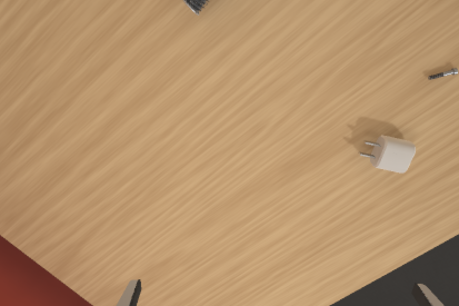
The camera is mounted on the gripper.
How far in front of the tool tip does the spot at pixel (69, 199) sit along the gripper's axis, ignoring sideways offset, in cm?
23.7
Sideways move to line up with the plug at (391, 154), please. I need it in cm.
right 13.7
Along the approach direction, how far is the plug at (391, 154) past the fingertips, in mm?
207
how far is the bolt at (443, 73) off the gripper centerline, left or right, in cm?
right 17.8
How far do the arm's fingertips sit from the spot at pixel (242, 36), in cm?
24.4
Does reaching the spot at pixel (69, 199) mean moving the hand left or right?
left
